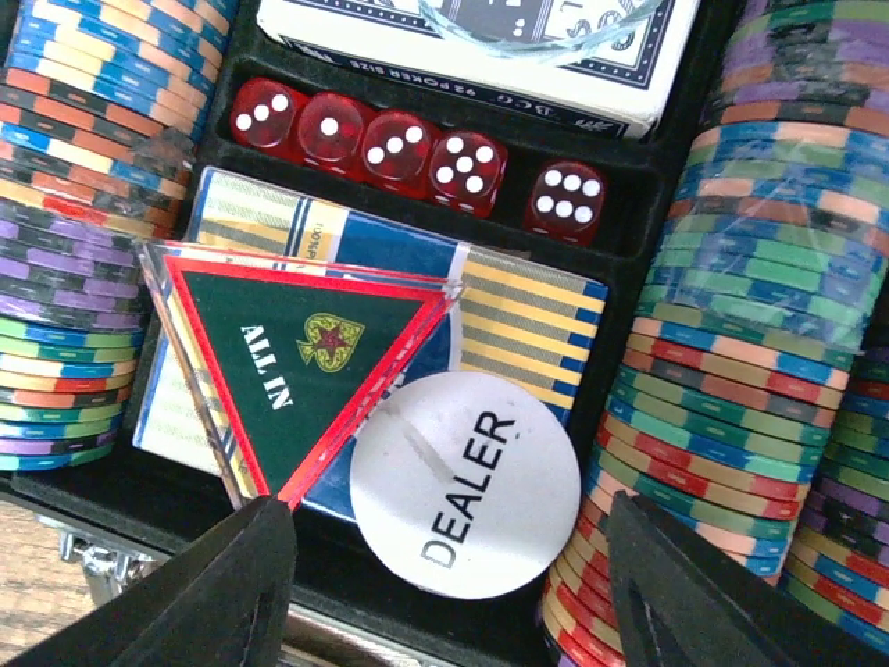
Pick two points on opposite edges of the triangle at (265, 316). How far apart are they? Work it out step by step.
True size ≈ 5.2 cm
Edges: (181, 250), (375, 403)
Apparent size = √((375 − 181)² + (403 − 250)²) = 247 px
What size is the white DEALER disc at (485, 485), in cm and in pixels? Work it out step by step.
True size ≈ 4.5 cm
Edges: (350, 485), (579, 485)
Apparent size = 579 − 350 = 229 px
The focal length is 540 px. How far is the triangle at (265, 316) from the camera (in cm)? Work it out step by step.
Depth = focal length × true size ÷ apparent size = 540 × 5.2 ÷ 247 = 11.4 cm
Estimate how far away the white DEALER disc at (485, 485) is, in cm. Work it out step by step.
Depth = focal length × true size ÷ apparent size = 540 × 4.5 ÷ 229 = 10.6 cm
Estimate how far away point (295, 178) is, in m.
0.124
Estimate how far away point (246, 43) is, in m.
0.121
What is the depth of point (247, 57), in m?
0.122
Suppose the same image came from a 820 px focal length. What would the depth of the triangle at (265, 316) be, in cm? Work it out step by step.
Depth = focal length × true size ÷ apparent size = 820 × 5.2 ÷ 247 = 17.3 cm
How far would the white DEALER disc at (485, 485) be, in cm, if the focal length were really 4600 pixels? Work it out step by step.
Depth = focal length × true size ÷ apparent size = 4600 × 4.5 ÷ 229 = 90.4 cm
